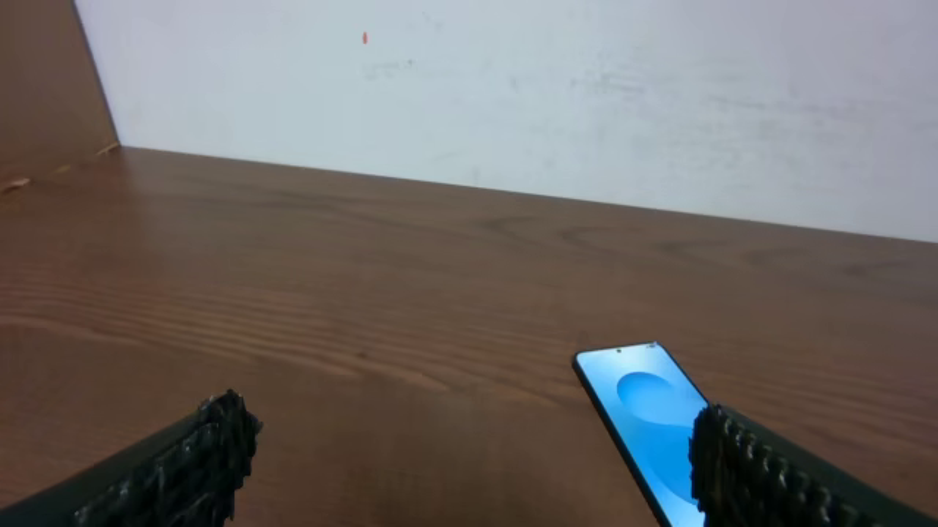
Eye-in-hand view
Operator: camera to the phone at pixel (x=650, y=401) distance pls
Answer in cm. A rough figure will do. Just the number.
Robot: 32
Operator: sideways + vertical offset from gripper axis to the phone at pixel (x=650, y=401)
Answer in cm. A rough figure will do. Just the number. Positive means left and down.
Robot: (-12, 15)
